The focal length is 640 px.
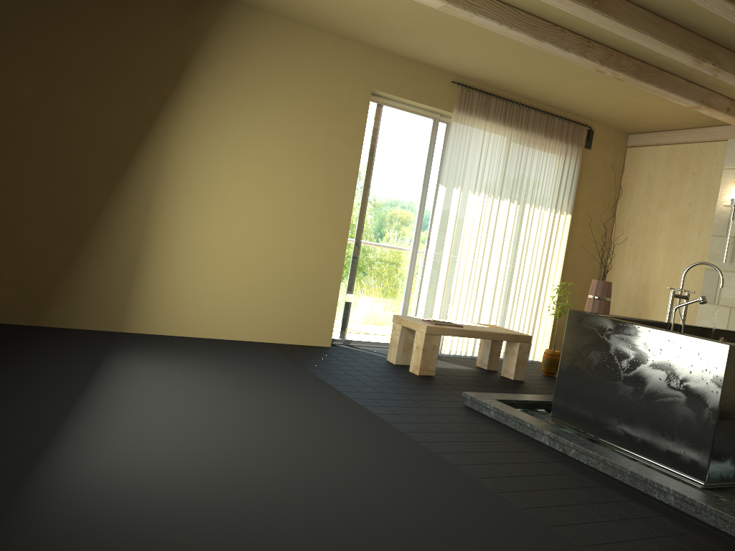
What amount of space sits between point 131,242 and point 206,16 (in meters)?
1.82

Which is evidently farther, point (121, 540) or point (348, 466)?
point (348, 466)

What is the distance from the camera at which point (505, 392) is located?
488 centimetres

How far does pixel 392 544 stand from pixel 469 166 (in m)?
4.56

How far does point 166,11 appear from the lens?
4735 millimetres

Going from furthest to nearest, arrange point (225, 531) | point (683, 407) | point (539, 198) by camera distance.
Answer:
point (539, 198), point (683, 407), point (225, 531)

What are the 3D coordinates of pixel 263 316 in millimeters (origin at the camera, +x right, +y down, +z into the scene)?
(-877, 422, 5346)

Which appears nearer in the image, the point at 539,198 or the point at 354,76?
the point at 354,76

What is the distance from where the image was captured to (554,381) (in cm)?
578

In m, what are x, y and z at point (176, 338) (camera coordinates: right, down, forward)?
(-1.47, 0.57, 4.91)

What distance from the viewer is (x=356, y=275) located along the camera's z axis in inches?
233

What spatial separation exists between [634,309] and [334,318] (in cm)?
335

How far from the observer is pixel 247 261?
5.23 meters

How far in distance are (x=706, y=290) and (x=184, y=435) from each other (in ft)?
16.2

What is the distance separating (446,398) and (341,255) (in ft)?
5.89

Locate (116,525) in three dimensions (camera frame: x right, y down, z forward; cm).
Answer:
(-75, 78, 190)

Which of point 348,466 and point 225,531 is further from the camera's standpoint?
point 348,466

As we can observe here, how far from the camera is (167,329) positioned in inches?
196

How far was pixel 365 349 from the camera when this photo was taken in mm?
5880

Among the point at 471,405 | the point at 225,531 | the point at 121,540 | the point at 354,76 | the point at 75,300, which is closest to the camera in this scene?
the point at 121,540

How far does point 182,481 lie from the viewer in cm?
230

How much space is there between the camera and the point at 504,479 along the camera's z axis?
9.44 feet

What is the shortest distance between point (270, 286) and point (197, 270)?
635 mm
